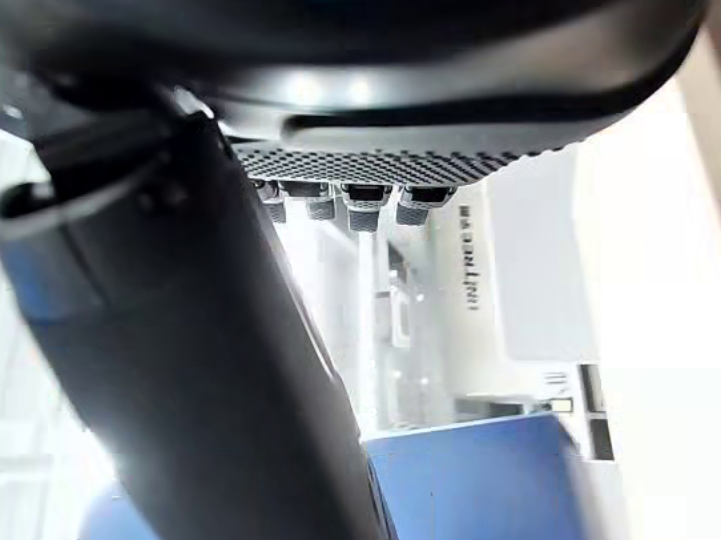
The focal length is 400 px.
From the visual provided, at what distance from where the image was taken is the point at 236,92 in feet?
0.181

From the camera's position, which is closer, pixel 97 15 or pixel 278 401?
pixel 97 15

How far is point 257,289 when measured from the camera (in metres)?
0.062

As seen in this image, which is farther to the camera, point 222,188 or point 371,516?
point 371,516

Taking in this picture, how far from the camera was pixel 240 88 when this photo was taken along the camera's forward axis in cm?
5.5

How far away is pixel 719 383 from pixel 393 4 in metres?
0.277

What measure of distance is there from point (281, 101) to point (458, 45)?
0.025m

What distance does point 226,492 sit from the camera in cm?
6.3

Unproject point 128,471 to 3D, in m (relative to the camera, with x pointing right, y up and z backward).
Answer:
(-0.035, -0.030, -0.060)

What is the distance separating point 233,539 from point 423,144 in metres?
0.073

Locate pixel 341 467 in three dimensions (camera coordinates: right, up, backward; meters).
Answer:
(-0.004, -0.037, -0.075)

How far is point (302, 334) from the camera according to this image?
0.071 meters

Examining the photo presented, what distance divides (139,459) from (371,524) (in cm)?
5.0

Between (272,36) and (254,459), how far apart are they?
61 mm

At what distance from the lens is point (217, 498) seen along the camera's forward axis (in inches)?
2.48

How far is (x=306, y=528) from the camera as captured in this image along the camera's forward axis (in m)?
0.070

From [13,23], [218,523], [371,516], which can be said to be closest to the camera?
[13,23]

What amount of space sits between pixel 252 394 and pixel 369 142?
45 mm

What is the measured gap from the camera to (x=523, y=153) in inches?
2.93

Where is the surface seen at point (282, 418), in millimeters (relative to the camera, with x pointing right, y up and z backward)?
(-13, -24, -65)

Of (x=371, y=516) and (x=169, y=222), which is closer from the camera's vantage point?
(x=169, y=222)

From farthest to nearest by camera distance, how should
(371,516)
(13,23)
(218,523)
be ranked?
(371,516)
(218,523)
(13,23)

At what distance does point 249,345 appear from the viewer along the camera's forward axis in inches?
2.38
